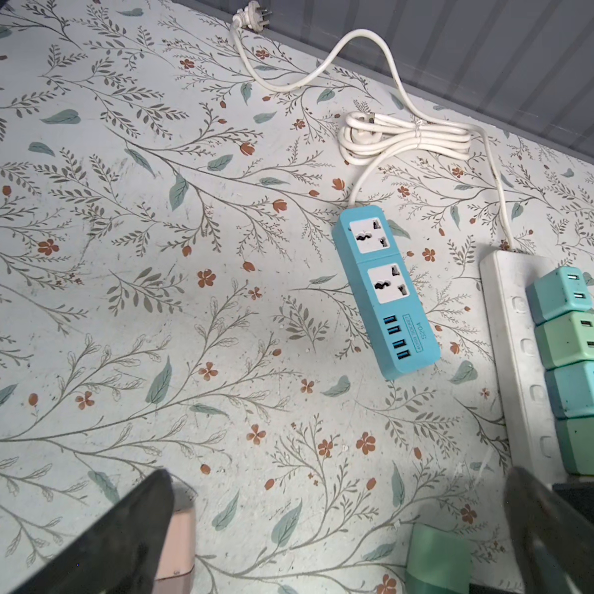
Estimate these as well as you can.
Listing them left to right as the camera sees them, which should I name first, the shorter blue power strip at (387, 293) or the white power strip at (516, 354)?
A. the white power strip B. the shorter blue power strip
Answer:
B.
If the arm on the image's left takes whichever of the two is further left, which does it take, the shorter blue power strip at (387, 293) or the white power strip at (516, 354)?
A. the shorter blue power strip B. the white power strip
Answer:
A.
